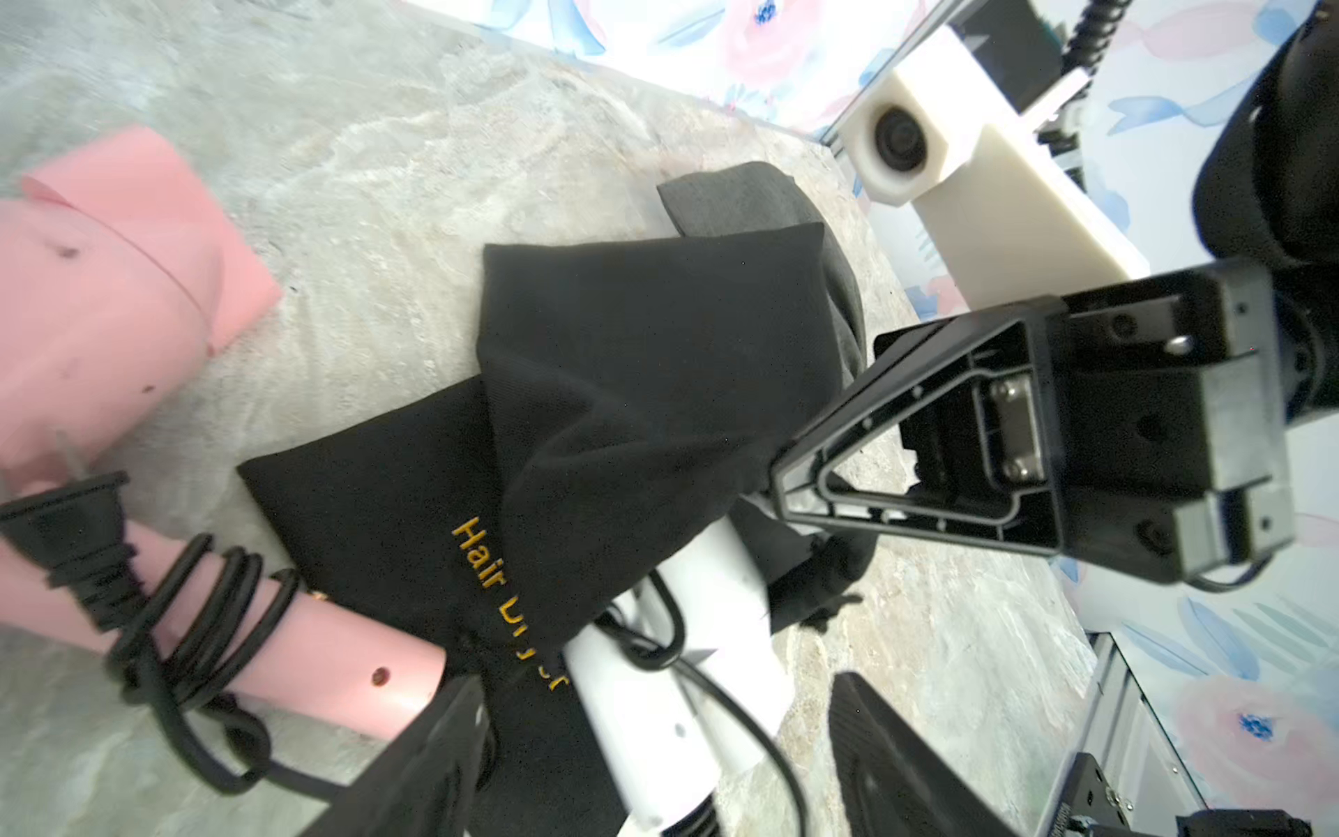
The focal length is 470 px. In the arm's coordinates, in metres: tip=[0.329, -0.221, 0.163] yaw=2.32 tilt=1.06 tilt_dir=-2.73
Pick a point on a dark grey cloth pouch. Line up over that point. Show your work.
Dark grey cloth pouch: pixel (732, 199)
Going straight down, the gripper lands at: (487, 696)
Error right in the image ~ 0.123 m
Error up in the image ~ 0.326 m
Image right, in the arm's axes = (cos(yaw), sin(yaw)) = (cos(2.32), sin(2.32)) = (-0.681, 0.732)
Image up, in the arm's axes = (-sin(yaw), cos(yaw)) = (-0.732, -0.681)
Move = error right * image right + error up * image up = 0.123 * (-0.681, 0.732) + 0.326 * (-0.732, -0.681) = (-0.322, -0.132) m
Goal = tip + move = (0.329, -0.221) + (-0.322, -0.132) = (0.007, -0.353) m
Distance to move = sqrt((-0.322)**2 + (-0.132)**2) = 0.348 m
Lined up before moving (within 0.02 m)? 0.348 >= 0.02, so no
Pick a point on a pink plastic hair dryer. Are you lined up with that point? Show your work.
Pink plastic hair dryer: pixel (109, 312)
Going straight down, the gripper lands at: (487, 696)
Error right in the image ~ -0.147 m
Error up in the image ~ 0.099 m
Image right, in the arm's axes = (cos(yaw), sin(yaw)) = (cos(2.32), sin(2.32)) = (-0.681, 0.732)
Image up, in the arm's axes = (-sin(yaw), cos(yaw)) = (-0.732, -0.681)
Move = error right * image right + error up * image up = -0.147 * (-0.681, 0.732) + 0.099 * (-0.732, -0.681) = (0.028, -0.175) m
Goal = tip + move = (0.329, -0.221) + (0.028, -0.175) = (0.357, -0.396) m
Distance to move = sqrt(0.028**2 + (-0.175)**2) = 0.177 m
Lined up (within 0.02 m)? 0.177 >= 0.02, so no
